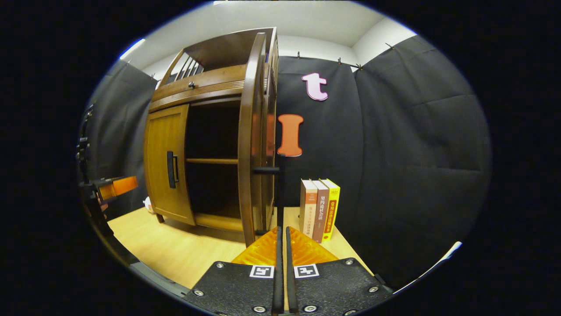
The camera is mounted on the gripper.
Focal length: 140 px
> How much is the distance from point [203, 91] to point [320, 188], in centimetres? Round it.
58
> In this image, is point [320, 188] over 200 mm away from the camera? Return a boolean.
true
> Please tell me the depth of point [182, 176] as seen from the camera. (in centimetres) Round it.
43
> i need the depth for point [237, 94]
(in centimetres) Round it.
39
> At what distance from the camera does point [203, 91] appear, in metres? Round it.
0.39
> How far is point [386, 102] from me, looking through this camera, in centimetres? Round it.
65
